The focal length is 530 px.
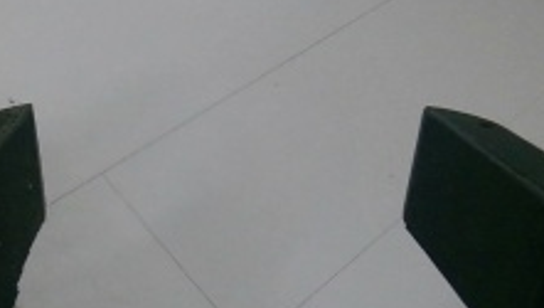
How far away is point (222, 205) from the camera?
0.705ft

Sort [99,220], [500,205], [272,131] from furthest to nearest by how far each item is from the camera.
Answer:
1. [272,131]
2. [99,220]
3. [500,205]

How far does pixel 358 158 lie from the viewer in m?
0.244

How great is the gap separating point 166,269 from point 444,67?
17.8 centimetres

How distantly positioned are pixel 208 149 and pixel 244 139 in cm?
1.8

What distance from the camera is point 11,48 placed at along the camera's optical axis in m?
0.241

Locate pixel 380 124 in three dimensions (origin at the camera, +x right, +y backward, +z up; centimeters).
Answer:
(4.9, -25.8, 1.3)

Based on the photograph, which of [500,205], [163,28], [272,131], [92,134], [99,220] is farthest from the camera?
[163,28]

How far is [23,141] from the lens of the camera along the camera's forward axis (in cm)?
9.4

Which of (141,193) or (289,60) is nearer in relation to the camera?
(141,193)

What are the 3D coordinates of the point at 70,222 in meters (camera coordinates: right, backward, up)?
(-0.078, -0.196, -0.026)

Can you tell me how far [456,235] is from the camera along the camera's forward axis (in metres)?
0.100

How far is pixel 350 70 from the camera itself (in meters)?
0.275

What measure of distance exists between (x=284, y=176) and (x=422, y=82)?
9.4 centimetres

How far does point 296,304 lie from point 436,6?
0.198m

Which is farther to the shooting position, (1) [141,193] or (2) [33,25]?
(2) [33,25]

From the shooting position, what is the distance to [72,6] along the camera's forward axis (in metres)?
0.266

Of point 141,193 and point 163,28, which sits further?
point 163,28

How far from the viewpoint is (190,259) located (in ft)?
0.648

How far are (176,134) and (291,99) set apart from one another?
0.059 m

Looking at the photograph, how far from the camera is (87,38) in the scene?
25.5cm

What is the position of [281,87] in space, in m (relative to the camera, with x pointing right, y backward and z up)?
(0.004, -0.260, 0.031)
